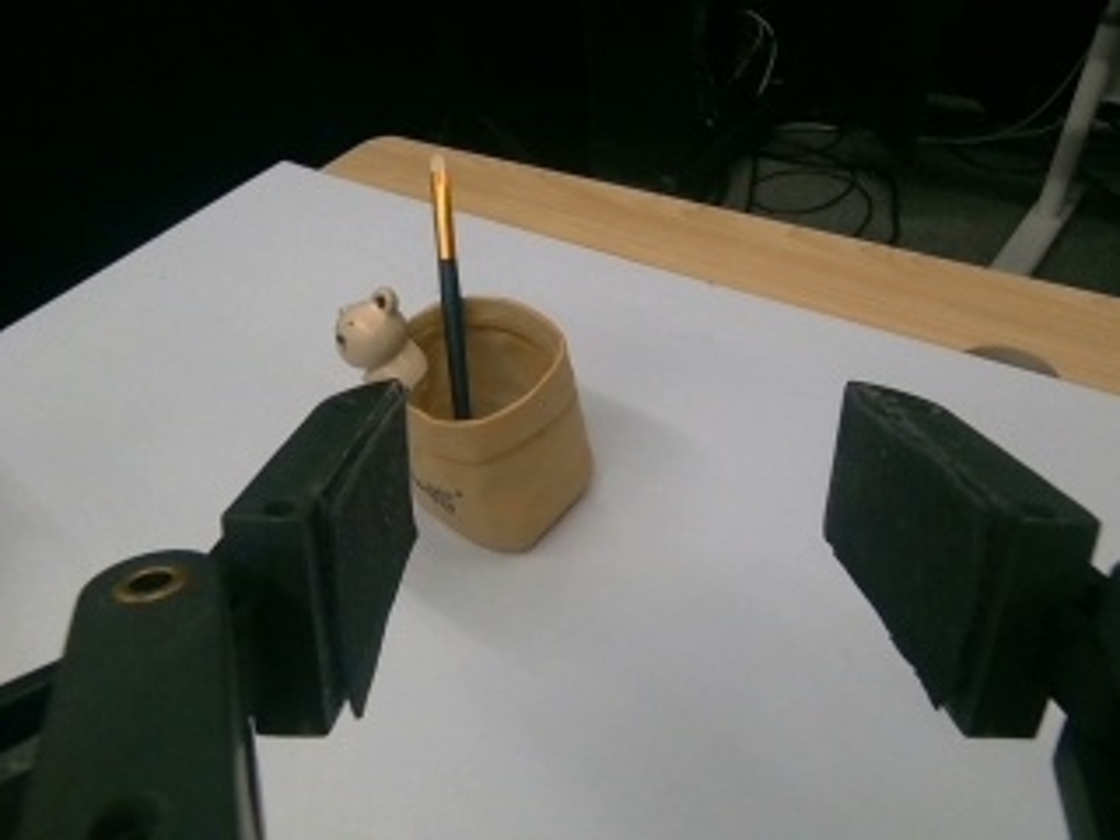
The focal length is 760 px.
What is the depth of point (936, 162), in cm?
174.7
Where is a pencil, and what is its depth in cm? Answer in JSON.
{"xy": [453, 306], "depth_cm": 30.0}
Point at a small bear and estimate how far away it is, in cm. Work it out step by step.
Position in the image: (376, 348)
Endpoints: (346, 359), (404, 333)
Apparent size = sqrt((404 - 346)**2 + (359 - 333)**2) = 64 px
Physical size ~ 2.2 cm
Distance = focal length * physical size / apparent size = 760 * 2.2 / 64 = 26.1 cm
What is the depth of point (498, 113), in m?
1.552
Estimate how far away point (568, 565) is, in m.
0.305
